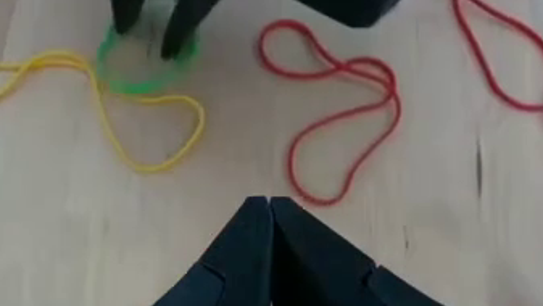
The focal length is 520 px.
Estimate how far the point at (157,297) lies from the point at (274,168) in the physical scene.

I get 7.8 centimeters.

Please tell me the depth of the point at (157,297) as seen from the camera.

Approximately 21.6 centimeters.

Checking: how far is the point at (107,18) from the point at (176,86)?

~5.5 centimeters

